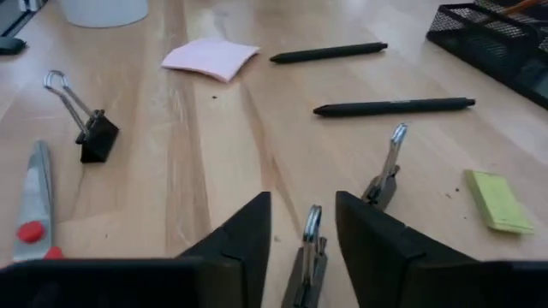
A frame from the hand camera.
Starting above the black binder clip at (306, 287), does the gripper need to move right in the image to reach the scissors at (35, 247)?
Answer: No.
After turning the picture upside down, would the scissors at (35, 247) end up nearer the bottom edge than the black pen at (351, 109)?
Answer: No.
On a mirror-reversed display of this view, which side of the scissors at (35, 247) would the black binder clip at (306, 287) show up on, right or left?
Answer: Left.
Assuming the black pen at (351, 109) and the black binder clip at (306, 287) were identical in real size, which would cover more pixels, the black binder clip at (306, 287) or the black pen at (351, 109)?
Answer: The black binder clip.
